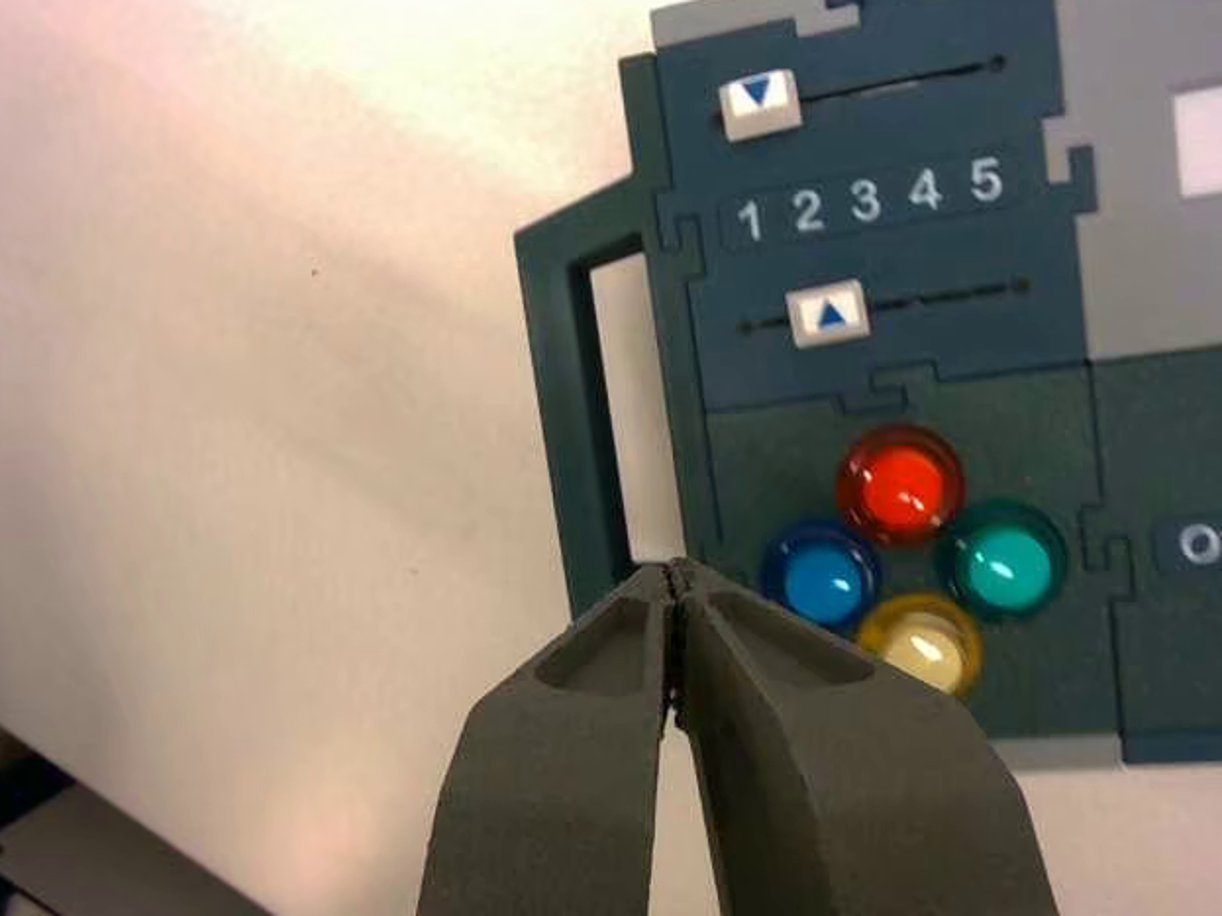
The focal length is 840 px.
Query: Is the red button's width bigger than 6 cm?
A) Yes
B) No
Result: B) No
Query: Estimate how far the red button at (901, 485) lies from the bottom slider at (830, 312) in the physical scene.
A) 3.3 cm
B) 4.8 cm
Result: B) 4.8 cm
